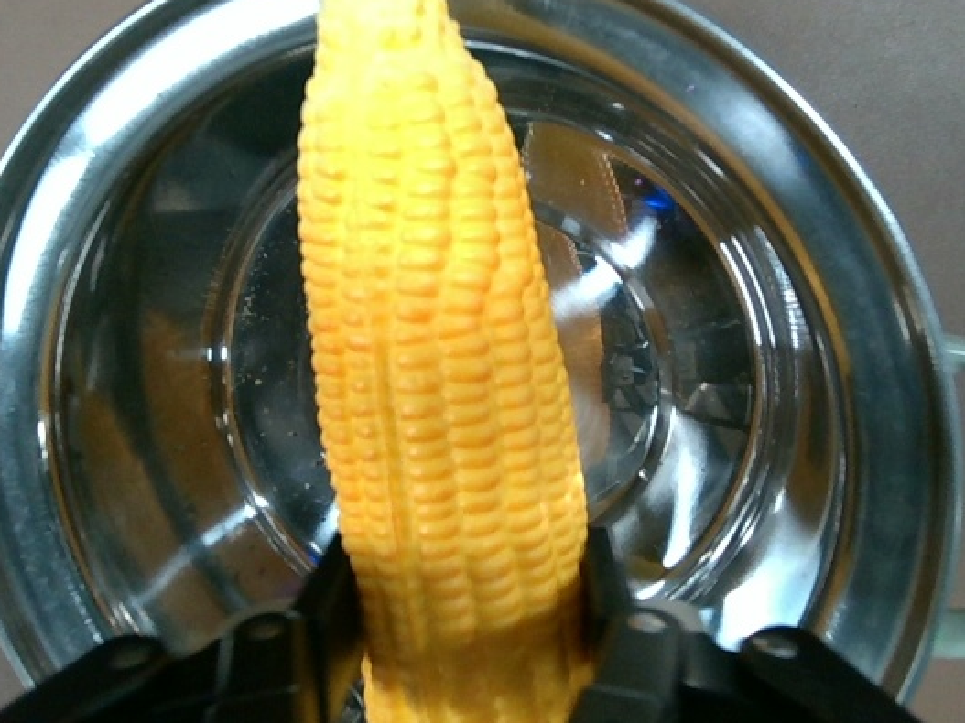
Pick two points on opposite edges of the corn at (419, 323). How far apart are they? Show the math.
Actual size ≈ 4.6 cm
Edge pixels: (312, 339), (548, 304)
Apparent size = √((548 − 312)² + (339 − 304)²) = 239 px
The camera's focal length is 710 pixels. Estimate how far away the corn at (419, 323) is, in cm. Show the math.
Depth = focal length × actual size / apparent size = 710 × 4.6 / 239 = 13.7 cm
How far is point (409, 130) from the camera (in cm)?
12.6
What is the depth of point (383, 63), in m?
0.126
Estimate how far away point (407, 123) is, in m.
0.126
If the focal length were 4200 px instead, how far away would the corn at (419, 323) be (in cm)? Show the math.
Depth = focal length × actual size / apparent size = 4200 × 4.6 / 239 = 80.8 cm
